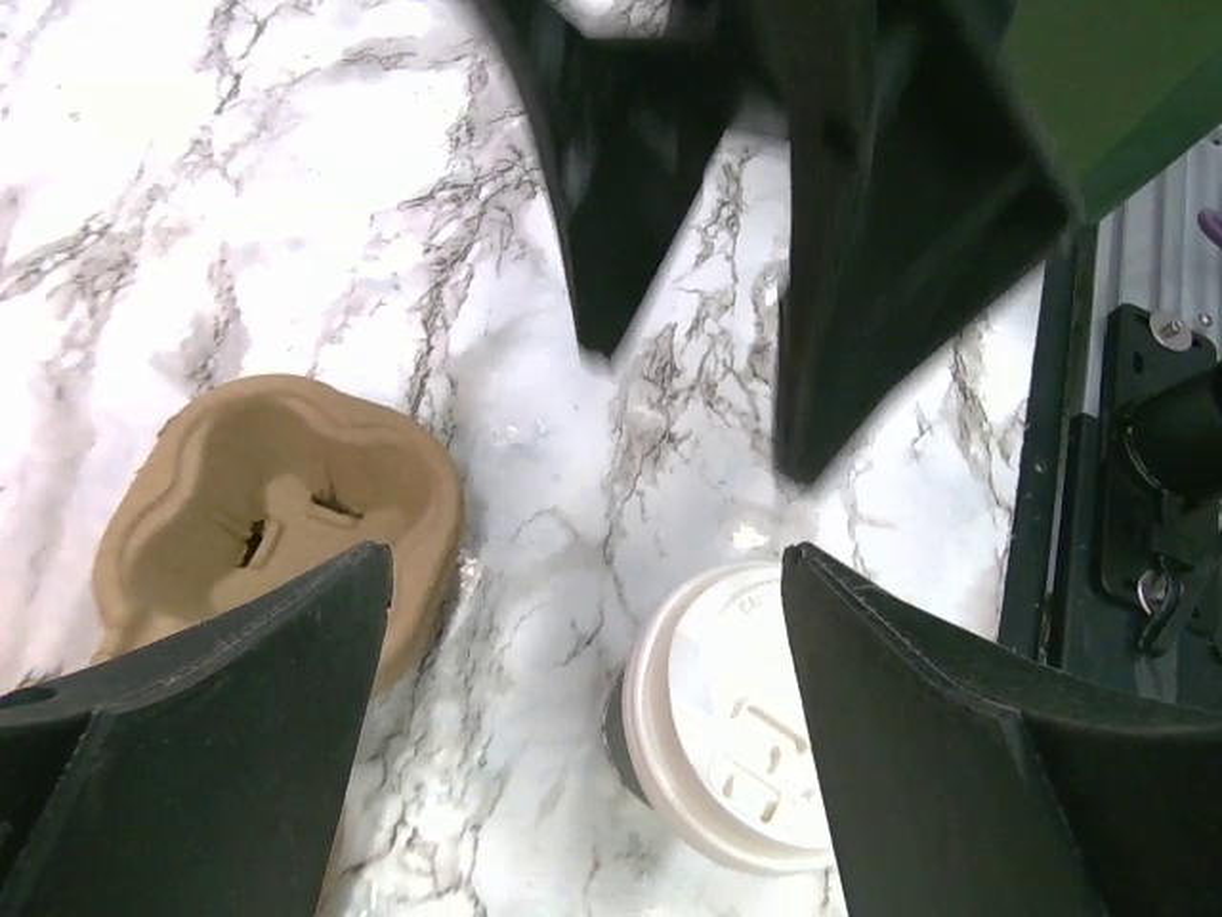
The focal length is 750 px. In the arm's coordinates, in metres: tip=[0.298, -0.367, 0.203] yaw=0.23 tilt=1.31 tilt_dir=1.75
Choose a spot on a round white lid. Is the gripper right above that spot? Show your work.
Round white lid: pixel (736, 702)
Going straight down, the gripper lands at: (517, 693)
Offset right in the picture ≈ 0.052 m
Offset up in the picture ≈ -0.017 m
Picture right, in the arm's axes = (cos(yaw), sin(yaw)) = (cos(0.23), sin(0.23)) = (0.974, 0.228)
Picture up, in the arm's axes = (-sin(yaw), cos(yaw)) = (-0.228, 0.974)
Move = offset right × picture right + offset up × picture up = 0.052 × (0.974, 0.228) + (-0.017) × (-0.228, 0.974) = (0.055, -0.005) m
Goal = tip + move = (0.298, -0.367) + (0.055, -0.005) = (0.353, -0.372) m
Length of the move = √(0.055² + (-0.005)²) = 0.055 m
Lined up (within 0.02 m)? 0.055 ≥ 0.02, so no
